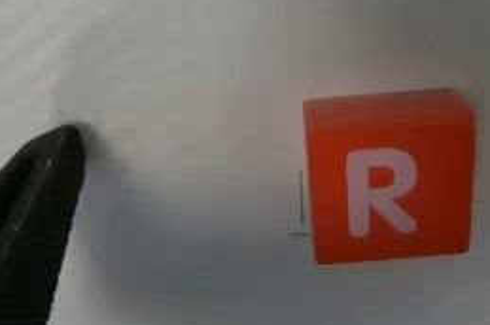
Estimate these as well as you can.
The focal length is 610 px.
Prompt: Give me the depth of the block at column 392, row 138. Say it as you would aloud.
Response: Eleven centimetres

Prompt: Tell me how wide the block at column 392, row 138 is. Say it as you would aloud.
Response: Three centimetres

